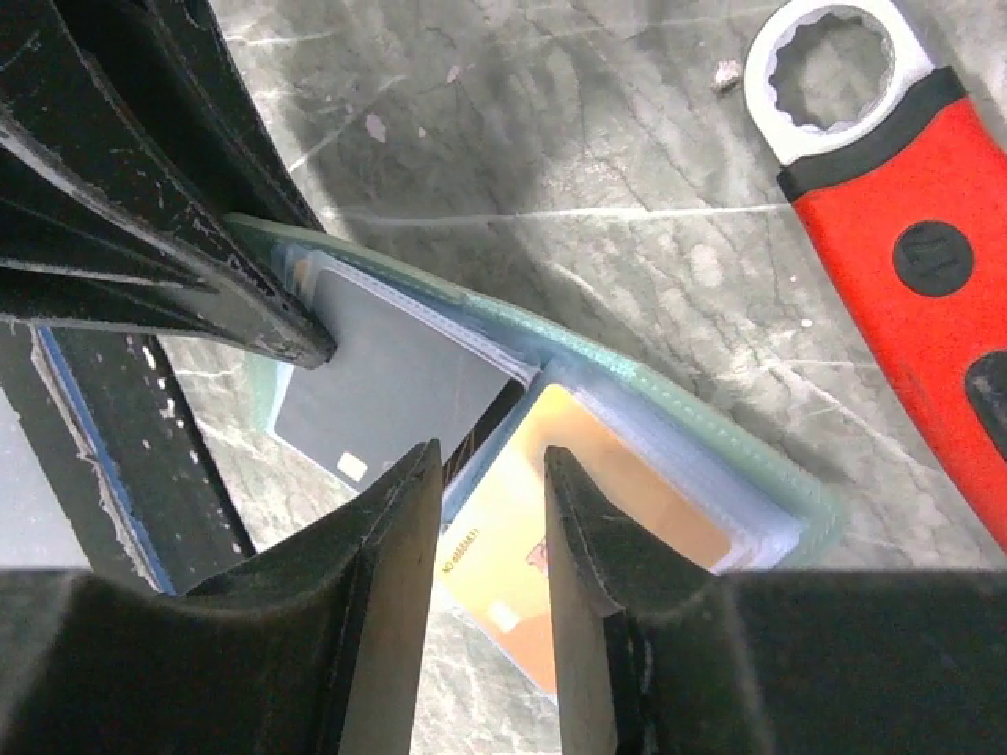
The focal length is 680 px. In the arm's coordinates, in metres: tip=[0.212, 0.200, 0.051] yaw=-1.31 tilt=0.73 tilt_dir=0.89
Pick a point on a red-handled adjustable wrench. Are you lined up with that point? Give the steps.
Red-handled adjustable wrench: pixel (977, 310)
Spot straight below the gripper: (548, 417)
Gap right in the image ≈ 0.086 m
Gap up in the image ≈ 0.036 m
Image right, in the arm's axes = (cos(yaw), sin(yaw)) = (cos(-1.31), sin(-1.31)) = (0.258, -0.966)
Image up, in the arm's axes = (-sin(yaw), cos(yaw)) = (0.966, 0.258)
Move = gap right · image right + gap up · image up = 0.086 · (0.258, -0.966) + 0.036 · (0.966, 0.258) = (0.057, -0.074) m
New position = tip + move = (0.212, 0.200) + (0.057, -0.074) = (0.269, 0.126) m
Length of the move = √(0.057² + (-0.074)²) = 0.093 m
Lined up (within 0.02 m)? 0.093 ≥ 0.02, so no
